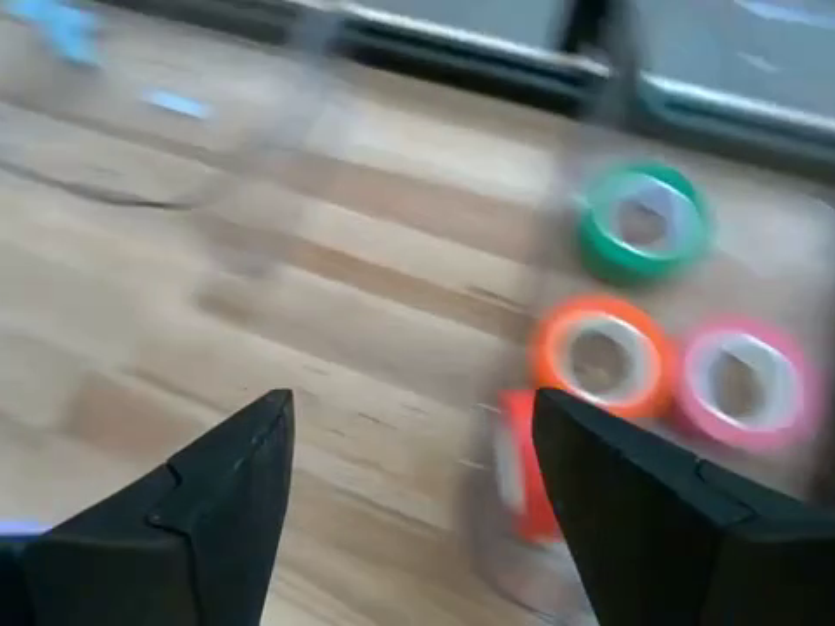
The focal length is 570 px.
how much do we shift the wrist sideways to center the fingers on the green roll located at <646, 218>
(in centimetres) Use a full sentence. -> For the fingers to line up with the green roll located at <646, 218>, the hand should shift 13.3 cm right.
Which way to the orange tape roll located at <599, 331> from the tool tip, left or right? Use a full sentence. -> Relative to the gripper, the orange tape roll located at <599, 331> is on the right.
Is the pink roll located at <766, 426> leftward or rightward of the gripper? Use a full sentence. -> Relative to my fingers, the pink roll located at <766, 426> is on my right.
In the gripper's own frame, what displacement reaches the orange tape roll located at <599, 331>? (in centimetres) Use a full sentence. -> Using the gripper's own axes, the move from the fingertips to the orange tape roll located at <599, 331> is 10.3 cm right, 5.0 cm down and 16.2 cm forward.
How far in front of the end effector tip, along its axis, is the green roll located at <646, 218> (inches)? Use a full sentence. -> Along the tool axis, the green roll located at <646, 218> sits beyond the tool tip by 7.7 in.
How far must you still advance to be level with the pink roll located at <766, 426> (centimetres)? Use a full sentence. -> Along where the gripper points, the separation between its tips and the pink roll located at <766, 426> is 11.8 cm.
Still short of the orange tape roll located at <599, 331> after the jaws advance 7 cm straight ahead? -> yes
